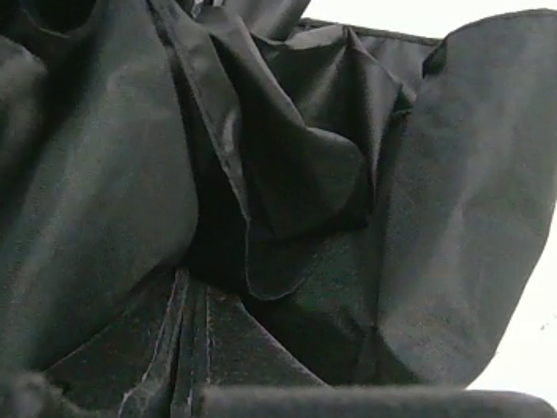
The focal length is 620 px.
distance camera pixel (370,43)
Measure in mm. 167 millimetres.
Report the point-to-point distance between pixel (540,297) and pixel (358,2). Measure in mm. 94 millimetres.
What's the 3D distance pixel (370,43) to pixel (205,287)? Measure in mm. 85 millimetres.
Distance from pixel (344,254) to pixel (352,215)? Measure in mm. 10 millimetres.
